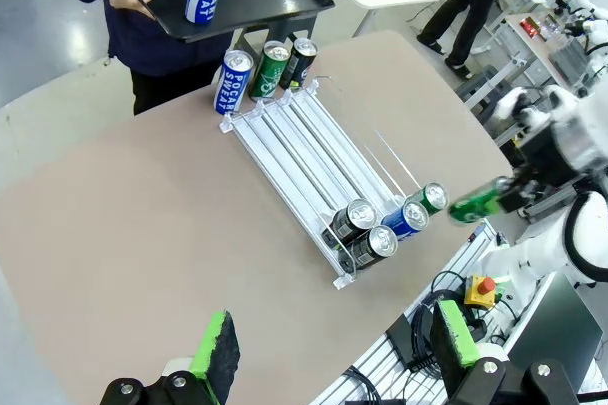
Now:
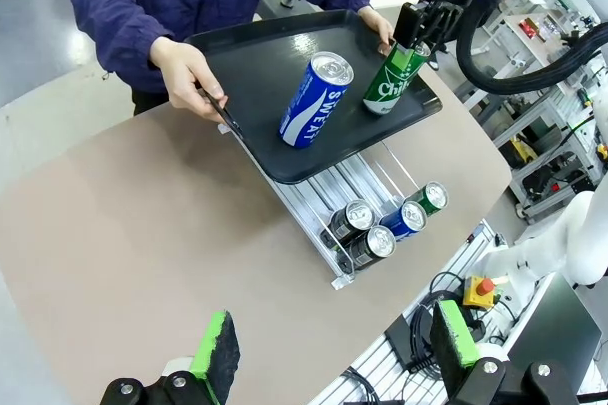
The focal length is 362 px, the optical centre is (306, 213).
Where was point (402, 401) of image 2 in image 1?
[403, 400]
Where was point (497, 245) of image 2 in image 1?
[498, 244]
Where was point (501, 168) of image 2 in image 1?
[502, 166]
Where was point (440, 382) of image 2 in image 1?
[441, 381]
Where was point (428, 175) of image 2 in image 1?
[429, 174]
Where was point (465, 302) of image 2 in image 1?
[466, 301]
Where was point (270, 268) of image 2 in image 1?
[271, 267]
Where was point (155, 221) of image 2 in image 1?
[156, 220]
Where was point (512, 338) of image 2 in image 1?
[513, 337]
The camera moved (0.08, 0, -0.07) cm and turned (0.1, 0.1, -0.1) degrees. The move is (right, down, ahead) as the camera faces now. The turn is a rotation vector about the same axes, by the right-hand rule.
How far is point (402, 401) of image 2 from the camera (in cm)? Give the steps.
Same point in image 1: (403, 400)
Lens distortion: too large to triangulate
Depth by eye ≈ 73.6 cm
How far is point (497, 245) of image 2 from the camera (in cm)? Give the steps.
Same point in image 1: (498, 244)
Lens distortion: too large to triangulate
Depth by eye ≈ 101.9 cm
